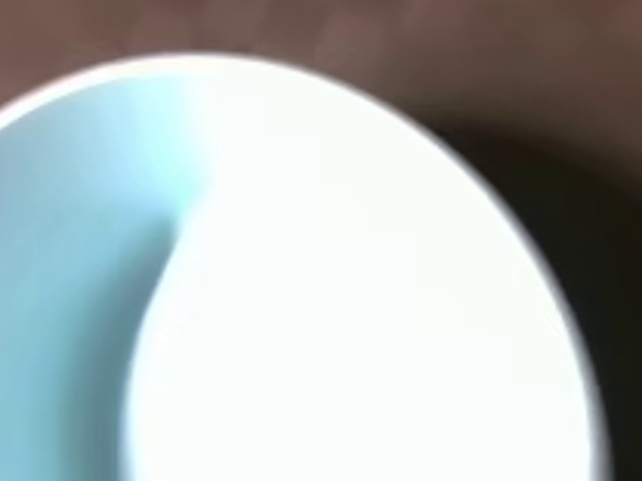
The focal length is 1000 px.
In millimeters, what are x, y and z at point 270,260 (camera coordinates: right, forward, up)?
(-8, 182, -4)

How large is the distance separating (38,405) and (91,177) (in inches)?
1.67

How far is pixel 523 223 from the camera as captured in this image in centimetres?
18.1

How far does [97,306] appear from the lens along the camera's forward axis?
0.185m

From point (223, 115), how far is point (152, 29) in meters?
0.054

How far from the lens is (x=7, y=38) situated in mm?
220

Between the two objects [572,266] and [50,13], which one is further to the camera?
[50,13]

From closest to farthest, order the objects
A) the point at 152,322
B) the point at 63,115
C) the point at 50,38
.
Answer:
the point at 63,115, the point at 152,322, the point at 50,38

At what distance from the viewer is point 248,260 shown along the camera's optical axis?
18.3 centimetres

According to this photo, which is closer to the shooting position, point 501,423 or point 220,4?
point 501,423

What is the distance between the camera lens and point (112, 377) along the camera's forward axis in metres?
0.189

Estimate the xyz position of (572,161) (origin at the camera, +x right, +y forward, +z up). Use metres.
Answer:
(0.046, 0.178, 0.014)

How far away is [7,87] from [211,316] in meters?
0.070

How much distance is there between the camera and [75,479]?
0.612 feet

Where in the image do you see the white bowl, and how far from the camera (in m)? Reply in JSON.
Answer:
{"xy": [158, 439], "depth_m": 0.189}

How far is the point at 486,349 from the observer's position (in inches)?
6.53

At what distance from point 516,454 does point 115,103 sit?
8.4 cm

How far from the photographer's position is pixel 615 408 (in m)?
0.172
